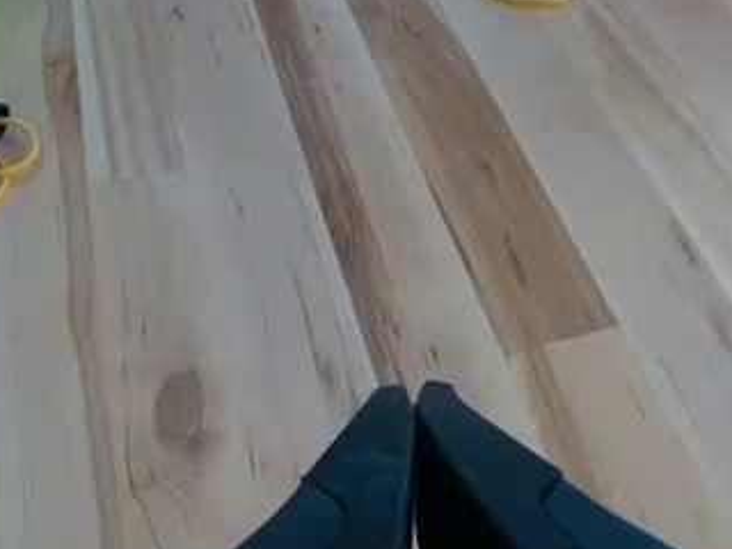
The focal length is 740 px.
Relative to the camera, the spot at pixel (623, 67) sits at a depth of 341 millimetres.
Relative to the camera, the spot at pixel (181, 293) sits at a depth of 267 millimetres.
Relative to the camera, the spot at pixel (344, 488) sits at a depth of 70 millimetres.
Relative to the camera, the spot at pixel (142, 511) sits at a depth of 221 millimetres.
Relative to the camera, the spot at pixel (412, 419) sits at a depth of 89 millimetres.
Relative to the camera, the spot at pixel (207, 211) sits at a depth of 290 millimetres.
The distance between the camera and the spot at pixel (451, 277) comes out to 273 millimetres.
